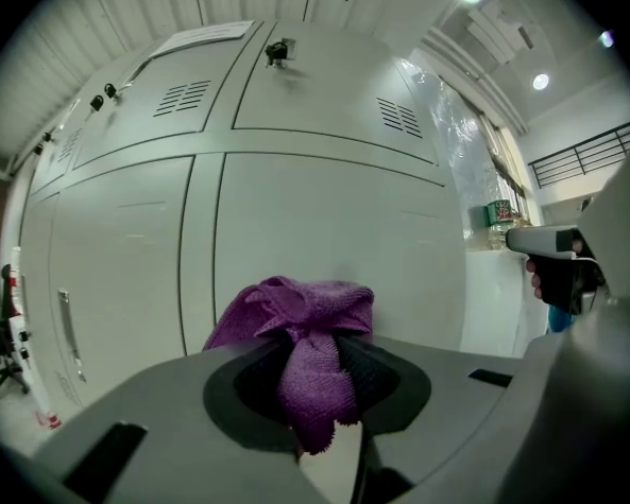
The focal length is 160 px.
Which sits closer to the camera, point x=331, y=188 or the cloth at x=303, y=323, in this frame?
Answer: The cloth at x=303, y=323.
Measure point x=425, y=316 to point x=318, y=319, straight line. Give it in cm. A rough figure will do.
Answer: 15 cm.
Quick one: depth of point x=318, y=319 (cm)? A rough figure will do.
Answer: 8 cm.
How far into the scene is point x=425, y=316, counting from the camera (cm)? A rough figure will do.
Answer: 15 cm.
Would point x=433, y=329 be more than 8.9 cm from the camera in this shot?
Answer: Yes.
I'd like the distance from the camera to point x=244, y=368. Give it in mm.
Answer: 52 mm.
